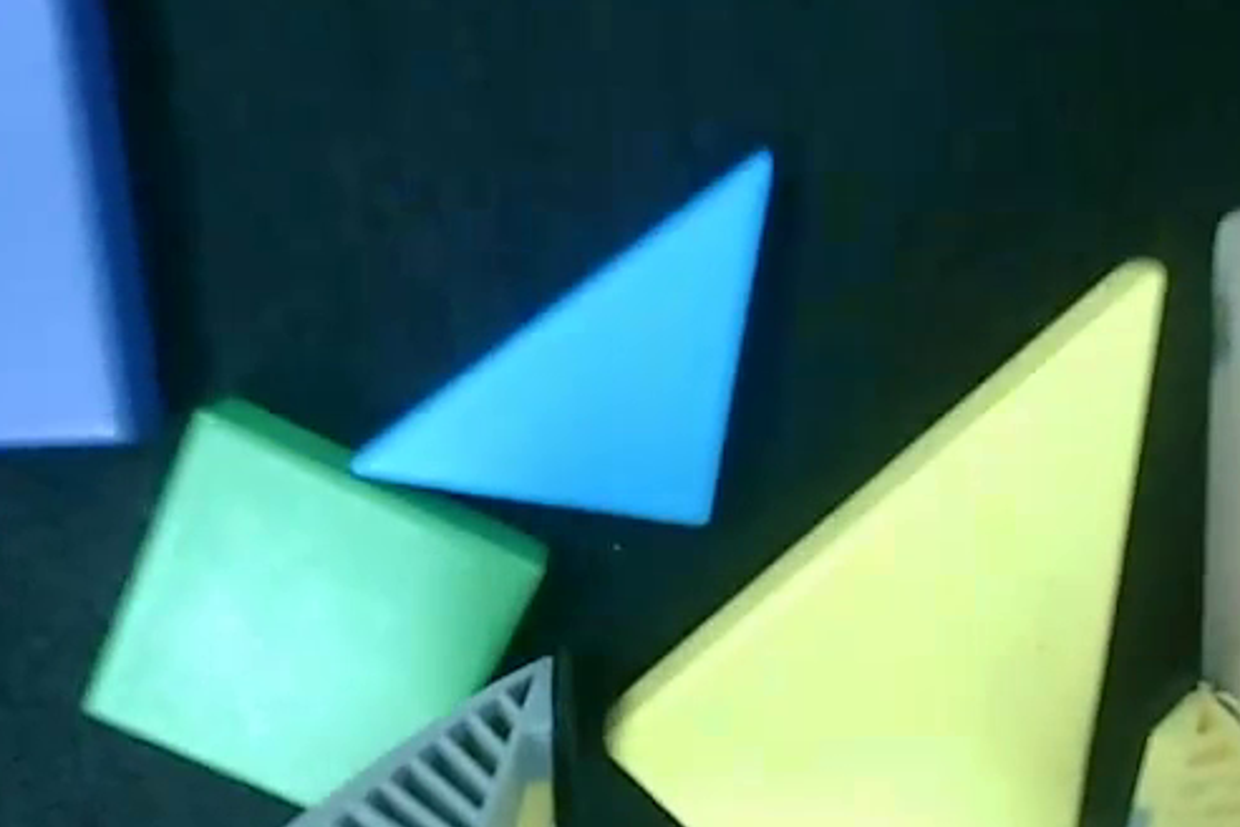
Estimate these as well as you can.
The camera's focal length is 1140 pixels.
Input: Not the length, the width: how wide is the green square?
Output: That'd be about 33 mm.
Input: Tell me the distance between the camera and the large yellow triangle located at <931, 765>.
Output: Looks like 112 mm.
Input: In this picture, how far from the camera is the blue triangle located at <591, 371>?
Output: 102 mm from the camera.
